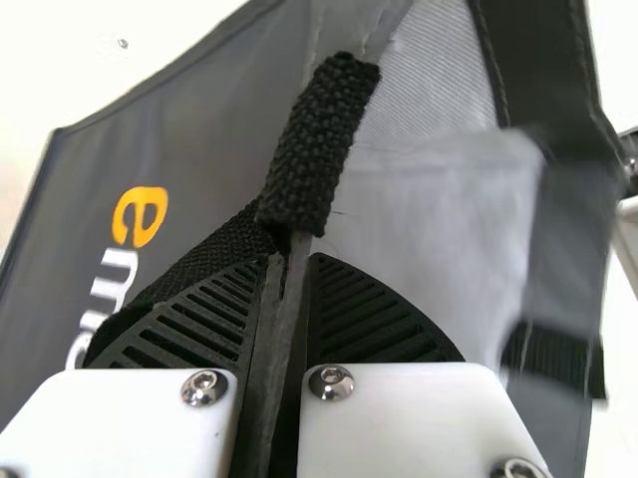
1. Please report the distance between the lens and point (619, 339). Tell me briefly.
Depth: 44.3 cm.
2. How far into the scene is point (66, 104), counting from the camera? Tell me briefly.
Close to 50.6 cm.
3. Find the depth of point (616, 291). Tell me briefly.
About 43.1 cm.
